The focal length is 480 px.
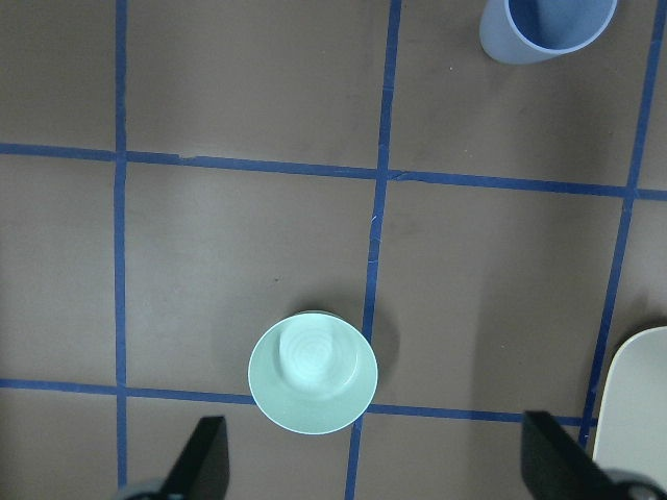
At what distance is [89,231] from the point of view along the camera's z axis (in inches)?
18.12

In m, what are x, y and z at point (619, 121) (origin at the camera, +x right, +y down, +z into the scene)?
(0.262, -0.120, 0.443)

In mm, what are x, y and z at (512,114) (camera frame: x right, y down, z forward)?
(162, -126, 441)

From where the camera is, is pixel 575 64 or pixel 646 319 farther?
pixel 646 319

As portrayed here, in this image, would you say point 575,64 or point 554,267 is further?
point 554,267

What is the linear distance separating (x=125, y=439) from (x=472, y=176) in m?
0.438

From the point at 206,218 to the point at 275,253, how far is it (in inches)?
2.87

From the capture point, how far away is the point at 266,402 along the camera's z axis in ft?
1.490

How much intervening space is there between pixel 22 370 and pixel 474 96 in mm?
514

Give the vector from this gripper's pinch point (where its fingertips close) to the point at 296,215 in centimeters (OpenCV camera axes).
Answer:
(-4.8, -9.2, 29.7)

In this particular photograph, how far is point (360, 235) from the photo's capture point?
46.2 centimetres

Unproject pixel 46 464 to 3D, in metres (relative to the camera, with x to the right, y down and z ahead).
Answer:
(-0.301, 0.222, 0.502)

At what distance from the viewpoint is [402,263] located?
0.467 m

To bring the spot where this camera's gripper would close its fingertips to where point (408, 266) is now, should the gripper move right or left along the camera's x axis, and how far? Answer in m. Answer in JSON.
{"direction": "right", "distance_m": 0.059}

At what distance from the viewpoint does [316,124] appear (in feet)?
1.451

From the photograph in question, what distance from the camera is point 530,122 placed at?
1.453ft

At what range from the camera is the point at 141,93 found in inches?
17.21

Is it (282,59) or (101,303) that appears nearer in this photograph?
(282,59)

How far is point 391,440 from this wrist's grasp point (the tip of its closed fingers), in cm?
37.4

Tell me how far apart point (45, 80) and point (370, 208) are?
317mm

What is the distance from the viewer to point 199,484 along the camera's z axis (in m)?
0.117

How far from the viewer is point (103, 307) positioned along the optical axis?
474 millimetres

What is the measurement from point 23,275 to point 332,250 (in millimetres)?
301

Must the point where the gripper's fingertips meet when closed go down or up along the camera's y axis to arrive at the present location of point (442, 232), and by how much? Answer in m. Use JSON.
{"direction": "up", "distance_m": 0.076}

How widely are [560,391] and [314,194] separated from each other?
12.60 inches
